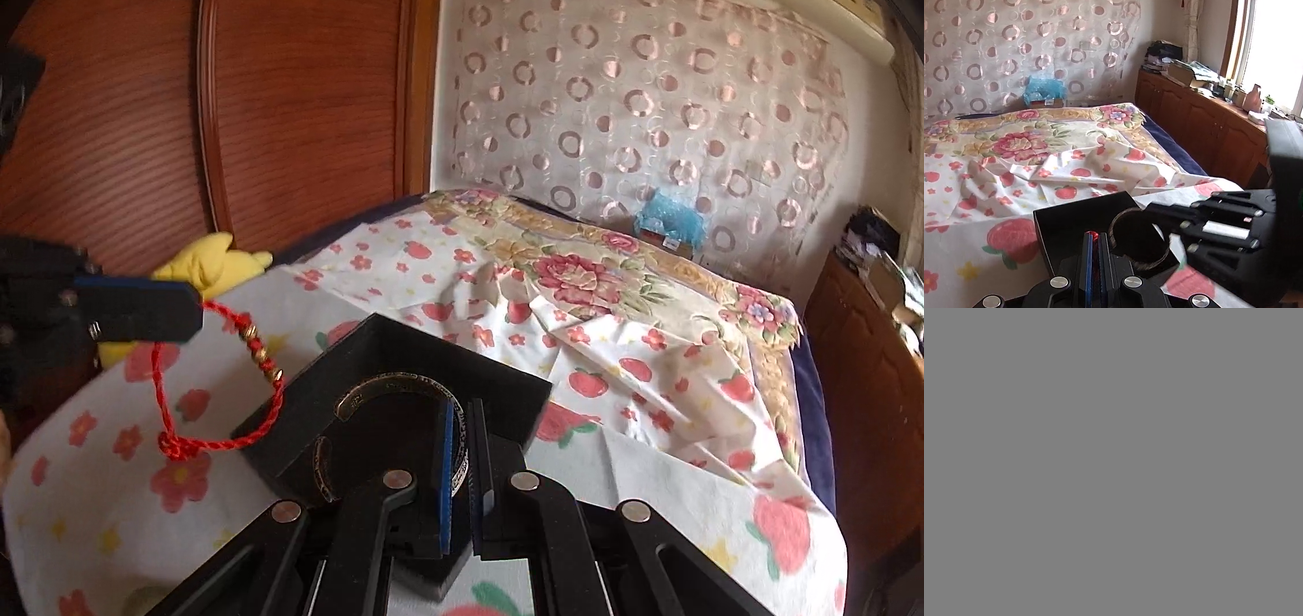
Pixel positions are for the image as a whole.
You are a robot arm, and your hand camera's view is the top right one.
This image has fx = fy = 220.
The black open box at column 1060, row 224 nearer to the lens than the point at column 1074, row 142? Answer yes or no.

yes

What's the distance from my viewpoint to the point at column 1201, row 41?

Its depth is about 72.9 inches.

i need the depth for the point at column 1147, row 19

Roughly 75.1 inches.

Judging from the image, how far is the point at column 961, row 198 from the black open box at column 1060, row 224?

23.2 inches

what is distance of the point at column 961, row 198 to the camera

Roughly 24.1 inches from the viewpoint.

